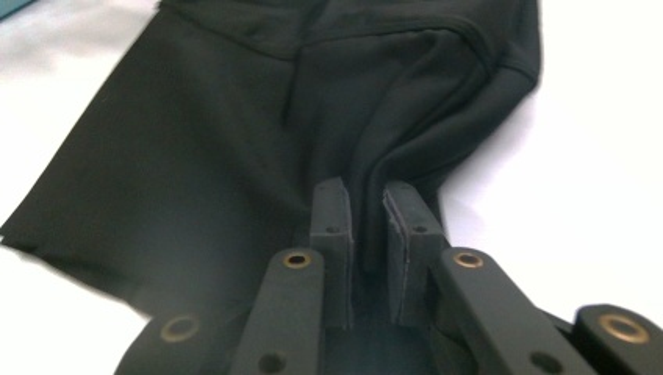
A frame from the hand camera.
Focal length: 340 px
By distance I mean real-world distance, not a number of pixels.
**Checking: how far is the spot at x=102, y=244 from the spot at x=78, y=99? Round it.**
roughly 11 cm

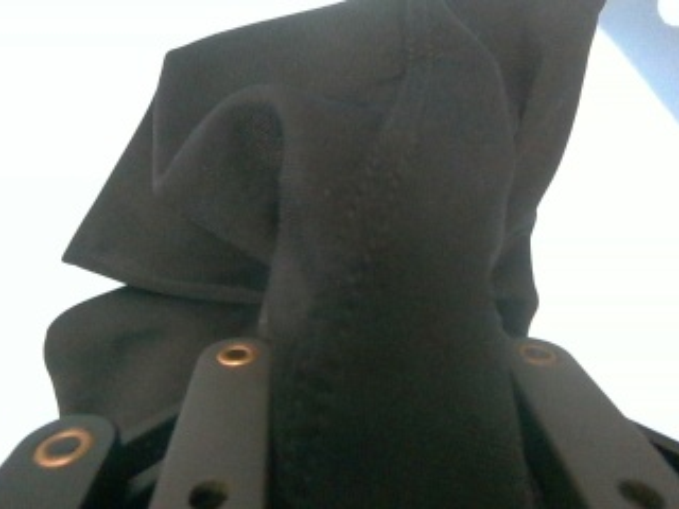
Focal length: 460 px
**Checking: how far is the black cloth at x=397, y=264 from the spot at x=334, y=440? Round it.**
roughly 3 cm

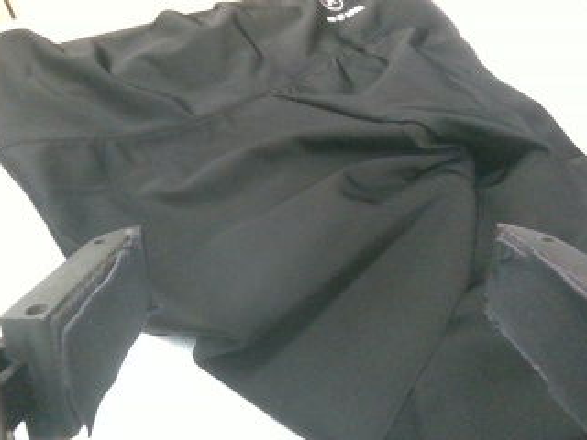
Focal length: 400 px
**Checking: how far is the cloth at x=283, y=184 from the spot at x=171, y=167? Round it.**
roughly 6 cm

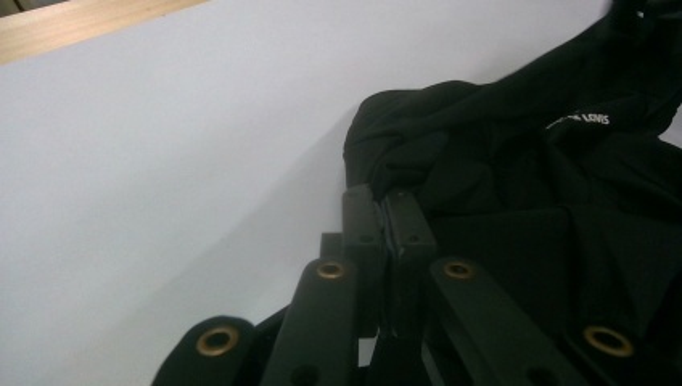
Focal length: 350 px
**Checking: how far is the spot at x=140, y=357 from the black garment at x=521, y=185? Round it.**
roughly 20 cm

